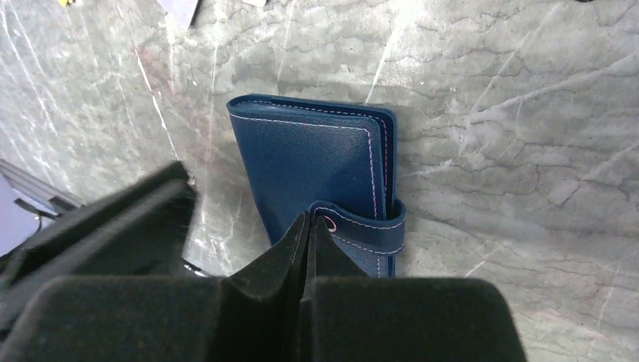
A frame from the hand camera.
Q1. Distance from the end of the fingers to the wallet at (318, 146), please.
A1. About 0.037 m.

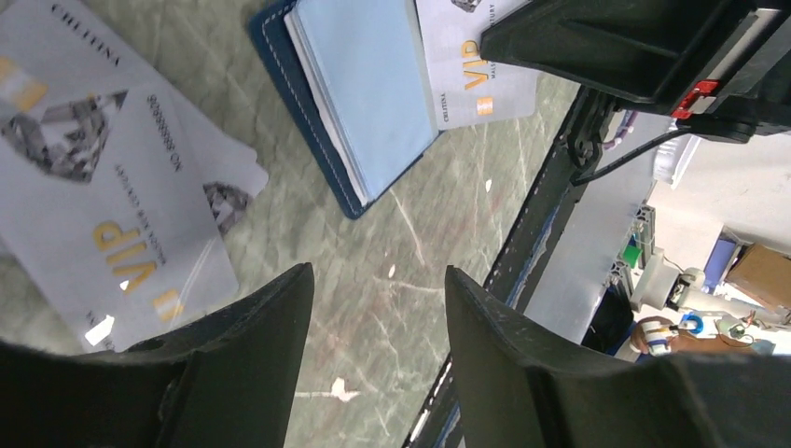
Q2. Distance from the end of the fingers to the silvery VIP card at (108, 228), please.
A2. About 0.089 m.

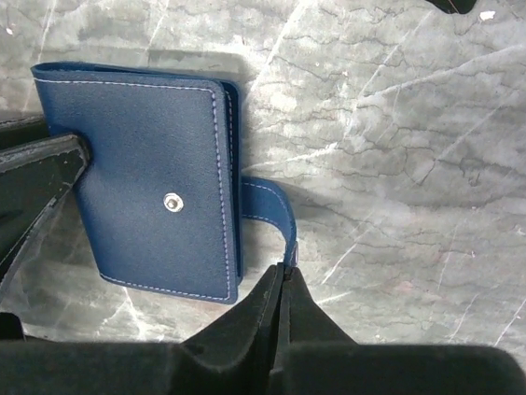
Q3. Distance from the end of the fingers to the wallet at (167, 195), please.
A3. About 0.063 m.

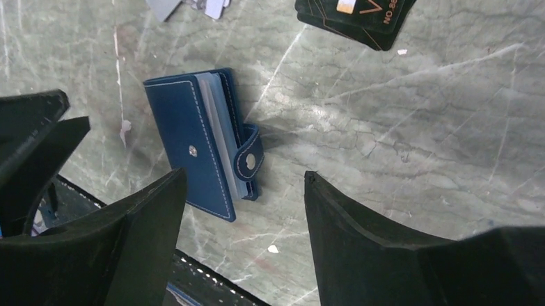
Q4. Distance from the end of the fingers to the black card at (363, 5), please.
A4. About 0.105 m.

